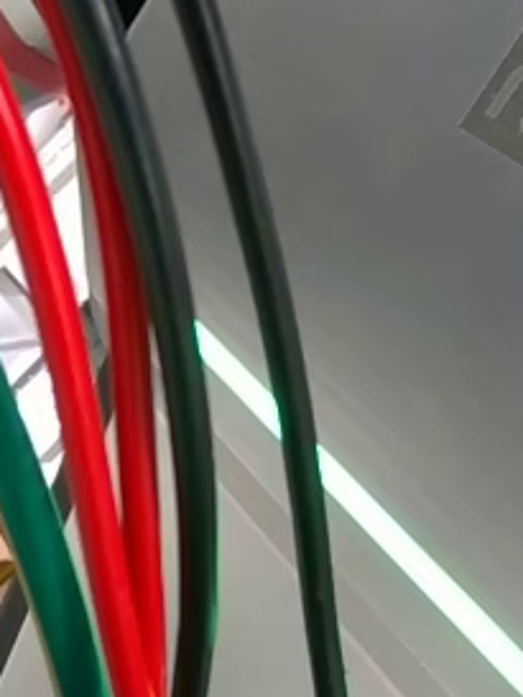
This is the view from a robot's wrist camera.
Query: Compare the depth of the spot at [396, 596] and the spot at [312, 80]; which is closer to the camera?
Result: The spot at [396, 596]
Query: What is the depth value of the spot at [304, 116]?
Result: Around 0.163 meters
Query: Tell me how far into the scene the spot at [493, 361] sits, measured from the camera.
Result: Around 0.128 meters
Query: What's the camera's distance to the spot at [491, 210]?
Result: Around 0.134 meters
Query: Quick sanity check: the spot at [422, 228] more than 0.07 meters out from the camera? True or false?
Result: True
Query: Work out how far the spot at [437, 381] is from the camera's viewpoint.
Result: Around 0.133 meters
